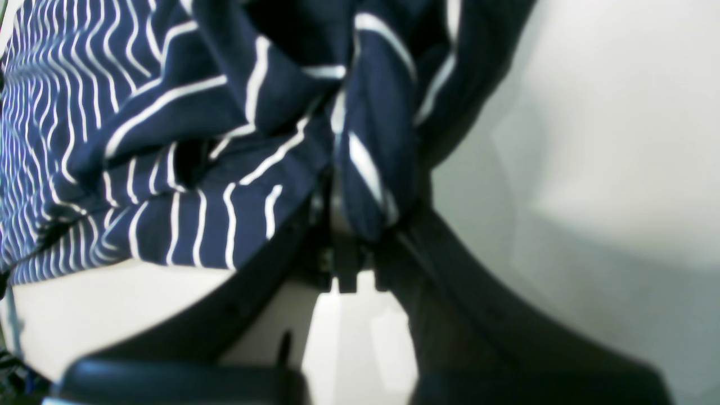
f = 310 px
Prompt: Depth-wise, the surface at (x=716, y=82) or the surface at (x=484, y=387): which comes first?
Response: the surface at (x=484, y=387)

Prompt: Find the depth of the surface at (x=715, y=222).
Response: 7.8 centimetres

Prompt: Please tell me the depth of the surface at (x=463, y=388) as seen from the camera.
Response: 3.8 centimetres

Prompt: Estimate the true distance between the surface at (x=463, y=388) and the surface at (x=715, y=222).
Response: 9.0 centimetres

